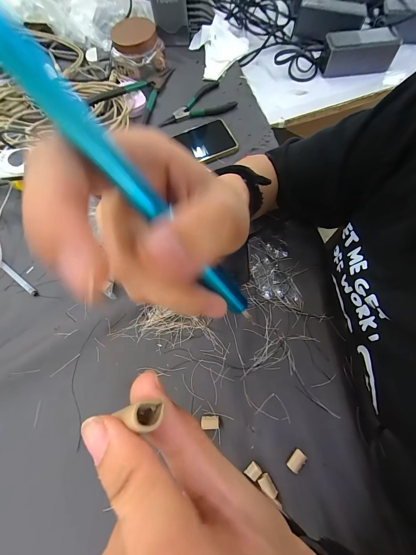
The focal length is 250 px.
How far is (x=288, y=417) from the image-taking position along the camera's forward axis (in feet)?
0.927

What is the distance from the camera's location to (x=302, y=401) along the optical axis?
288 millimetres

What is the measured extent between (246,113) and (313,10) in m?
0.269

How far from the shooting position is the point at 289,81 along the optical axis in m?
0.508

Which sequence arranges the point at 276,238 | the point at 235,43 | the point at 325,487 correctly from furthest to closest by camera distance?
the point at 235,43
the point at 276,238
the point at 325,487

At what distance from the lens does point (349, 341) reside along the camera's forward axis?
300mm

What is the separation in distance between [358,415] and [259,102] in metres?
0.534

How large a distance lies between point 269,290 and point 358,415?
0.170m

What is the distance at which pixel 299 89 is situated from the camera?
492mm

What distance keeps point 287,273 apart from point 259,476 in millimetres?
234

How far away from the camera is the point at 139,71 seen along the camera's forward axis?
0.489 m

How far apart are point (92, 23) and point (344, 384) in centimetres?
77.2

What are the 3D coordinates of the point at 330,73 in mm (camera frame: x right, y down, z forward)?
(248, -412, 501)

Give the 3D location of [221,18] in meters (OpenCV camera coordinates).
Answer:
(0.028, -0.525, 0.505)

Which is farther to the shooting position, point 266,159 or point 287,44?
point 287,44

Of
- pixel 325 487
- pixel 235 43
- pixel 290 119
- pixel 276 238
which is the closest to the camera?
pixel 325 487

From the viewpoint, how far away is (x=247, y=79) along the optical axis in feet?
1.668

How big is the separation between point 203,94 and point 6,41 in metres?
0.456

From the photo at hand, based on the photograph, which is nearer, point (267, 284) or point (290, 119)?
point (267, 284)

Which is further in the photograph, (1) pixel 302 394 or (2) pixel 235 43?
(2) pixel 235 43

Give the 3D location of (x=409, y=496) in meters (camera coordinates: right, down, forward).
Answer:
(0.185, 0.200, 0.227)

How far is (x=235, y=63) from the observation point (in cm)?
51.6

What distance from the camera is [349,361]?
0.966 feet
